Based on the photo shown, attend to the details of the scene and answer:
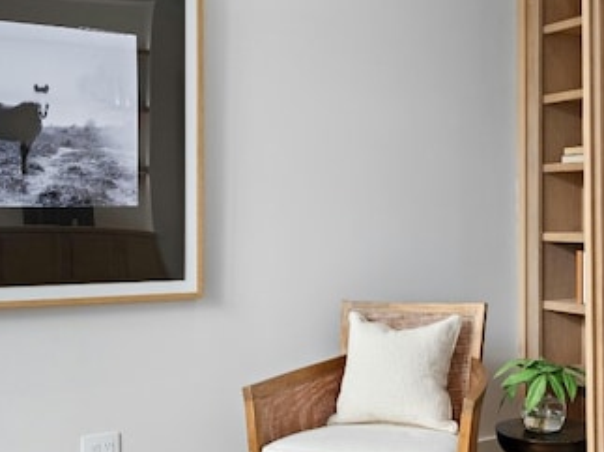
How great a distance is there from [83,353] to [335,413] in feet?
2.71

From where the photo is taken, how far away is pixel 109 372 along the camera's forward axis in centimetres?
298

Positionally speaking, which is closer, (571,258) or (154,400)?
(154,400)

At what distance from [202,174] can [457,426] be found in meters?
1.17

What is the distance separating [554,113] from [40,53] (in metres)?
2.00

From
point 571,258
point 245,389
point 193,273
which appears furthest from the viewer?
point 571,258

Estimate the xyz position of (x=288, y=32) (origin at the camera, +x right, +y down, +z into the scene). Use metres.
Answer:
(-0.04, -0.68, 3.24)

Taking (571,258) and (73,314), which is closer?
(73,314)

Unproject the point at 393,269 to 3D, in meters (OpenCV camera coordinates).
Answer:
(0.35, 0.17, 3.43)

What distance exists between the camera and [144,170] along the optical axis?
9.81 feet

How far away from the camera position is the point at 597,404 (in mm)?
2570

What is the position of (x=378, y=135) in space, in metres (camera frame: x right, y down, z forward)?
(0.29, -0.34, 3.40)

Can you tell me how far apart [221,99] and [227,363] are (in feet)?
2.97

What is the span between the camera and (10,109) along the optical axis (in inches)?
110

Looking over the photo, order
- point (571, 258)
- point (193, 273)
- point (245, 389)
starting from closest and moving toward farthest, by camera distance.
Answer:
point (245, 389) → point (193, 273) → point (571, 258)

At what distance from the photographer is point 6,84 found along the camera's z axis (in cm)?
280

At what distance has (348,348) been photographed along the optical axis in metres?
3.02

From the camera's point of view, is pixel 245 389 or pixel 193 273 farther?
pixel 193 273

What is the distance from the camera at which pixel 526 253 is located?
3.65 m

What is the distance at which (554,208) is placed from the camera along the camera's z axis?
367 centimetres

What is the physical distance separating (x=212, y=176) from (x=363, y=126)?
63 centimetres

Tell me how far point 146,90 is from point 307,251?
2.59 feet

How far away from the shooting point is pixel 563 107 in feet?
12.1
